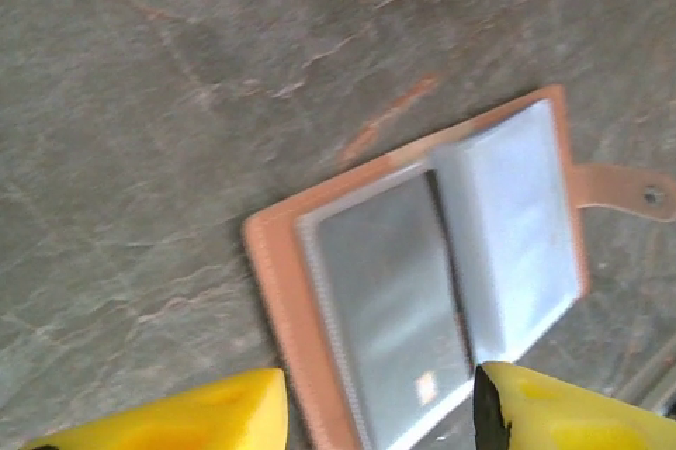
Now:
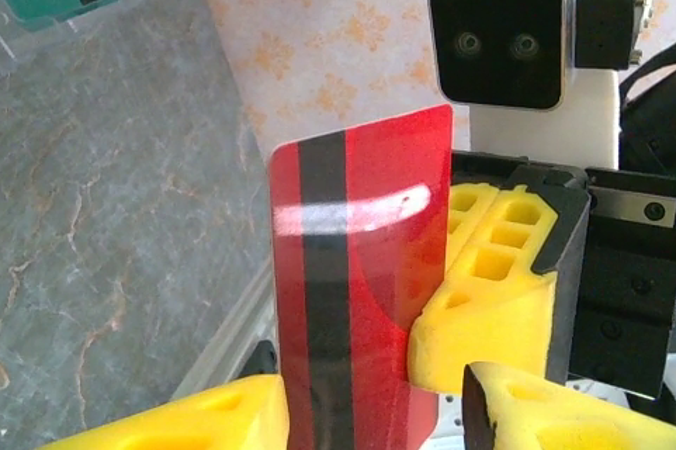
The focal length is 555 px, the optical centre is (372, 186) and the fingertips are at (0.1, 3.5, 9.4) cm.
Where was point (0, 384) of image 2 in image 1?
[666, 216]
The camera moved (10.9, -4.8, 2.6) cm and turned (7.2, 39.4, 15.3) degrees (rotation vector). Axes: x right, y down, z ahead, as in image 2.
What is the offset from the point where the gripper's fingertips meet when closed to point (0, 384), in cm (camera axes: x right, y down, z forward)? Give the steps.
In image 1: (666, 216)
Lens distortion: small
With the camera's turn undone = (666, 216) rotated by (-7.2, -39.4, -15.3) degrees = (271, 260)
Parallax in x = 271 - 0 = 271 px
Pixels from centre = 271 - 372 = -101 px
Depth = (focal length × move right - pixels from centre × move ahead) / parallax = (555 × 10.9 - (-101) × 2.6) / 271 = (6049.5 - (-262.6)) / 271 = 6312.1 / 271 = 23.3 cm
Right of the camera ≈ -15.8 cm
Down from the camera ≈ 8.4 cm
From the fingertips = (right, down, depth) - fingertips = (-15.8, 8.4, 23.3) - (0.1, 3.5, 9.4) = (-15.9, 4.9, 13.9) cm
Between the fingers? no
